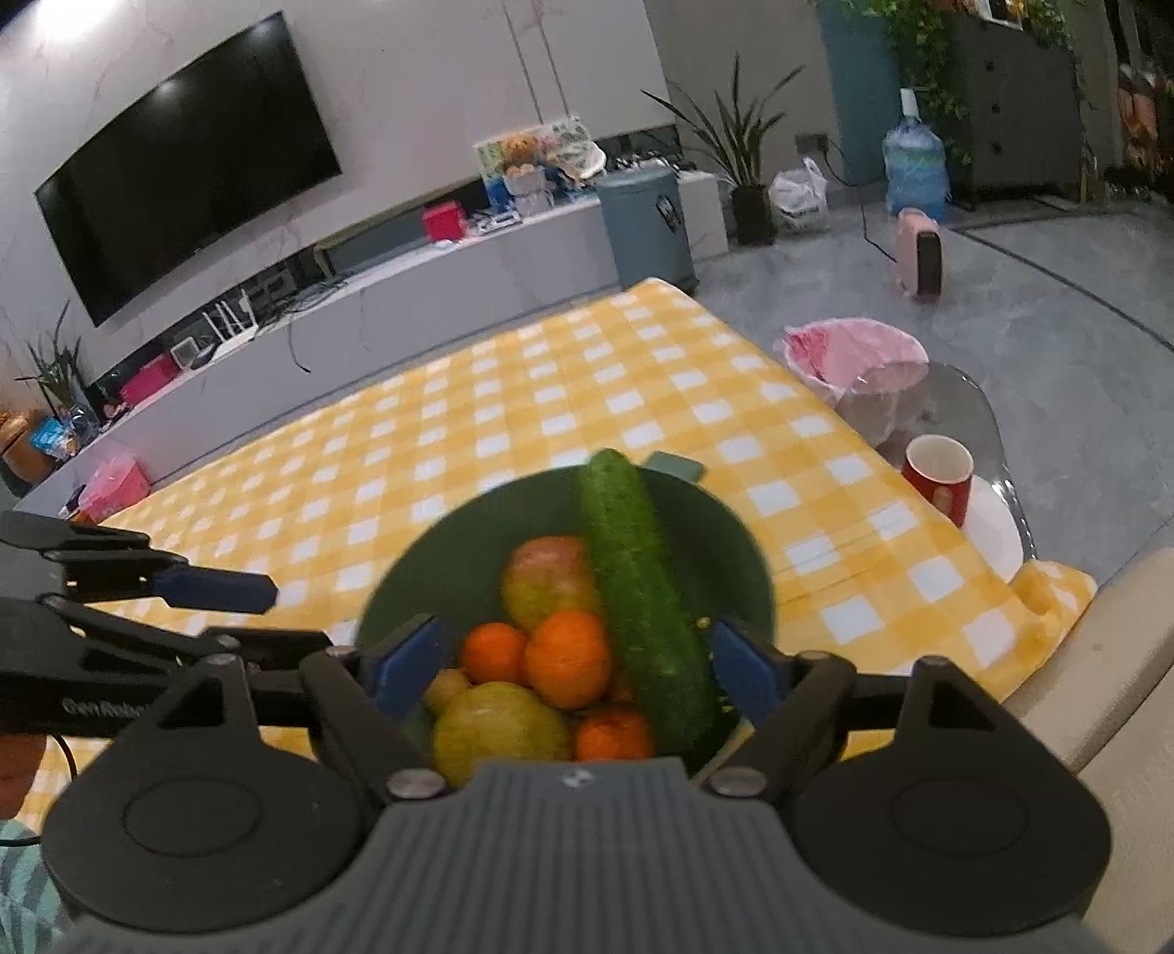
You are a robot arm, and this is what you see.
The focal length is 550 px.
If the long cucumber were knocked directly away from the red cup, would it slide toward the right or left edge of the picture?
Left.
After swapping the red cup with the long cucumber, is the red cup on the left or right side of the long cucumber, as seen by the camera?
Left.
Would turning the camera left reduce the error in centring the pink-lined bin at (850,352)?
No.
